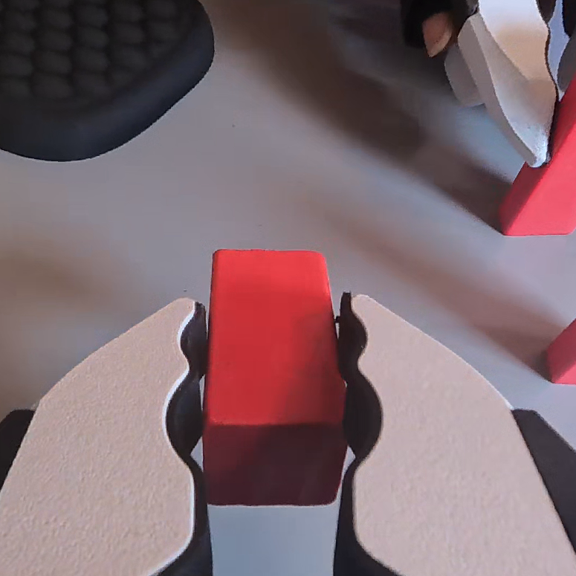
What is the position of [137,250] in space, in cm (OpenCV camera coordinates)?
(-6.0, -1.3, 24.1)

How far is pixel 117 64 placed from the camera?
27.3cm

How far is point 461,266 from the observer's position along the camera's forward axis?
24.7 centimetres

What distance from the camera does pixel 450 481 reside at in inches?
3.12

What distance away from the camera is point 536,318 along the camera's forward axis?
235 mm

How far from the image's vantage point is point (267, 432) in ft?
0.39

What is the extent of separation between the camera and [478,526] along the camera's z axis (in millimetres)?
72

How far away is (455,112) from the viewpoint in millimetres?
298

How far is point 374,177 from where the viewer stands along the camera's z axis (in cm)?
27.1

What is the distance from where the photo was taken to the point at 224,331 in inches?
5.30
